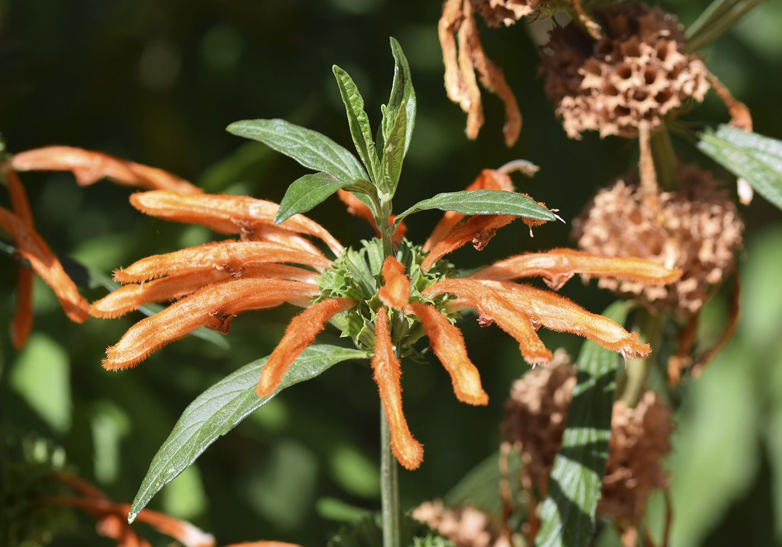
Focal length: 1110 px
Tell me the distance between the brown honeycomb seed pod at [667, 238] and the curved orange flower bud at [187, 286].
11.9 cm
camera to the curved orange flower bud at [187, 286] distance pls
22.5 cm
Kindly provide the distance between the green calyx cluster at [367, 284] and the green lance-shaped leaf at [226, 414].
4.0 cm
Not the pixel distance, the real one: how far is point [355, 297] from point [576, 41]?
9.5 cm
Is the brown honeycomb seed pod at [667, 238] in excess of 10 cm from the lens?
Yes
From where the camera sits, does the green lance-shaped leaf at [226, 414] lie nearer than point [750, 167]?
Yes
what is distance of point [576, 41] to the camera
26.7 cm
